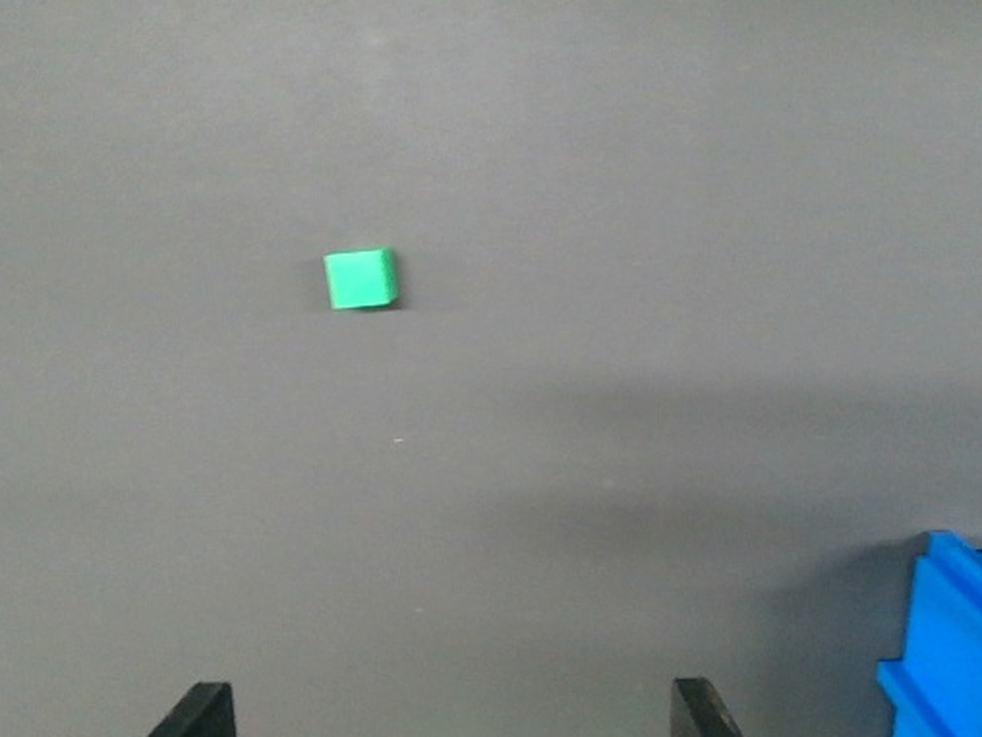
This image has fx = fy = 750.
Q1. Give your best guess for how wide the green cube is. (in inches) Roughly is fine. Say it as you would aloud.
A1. two inches

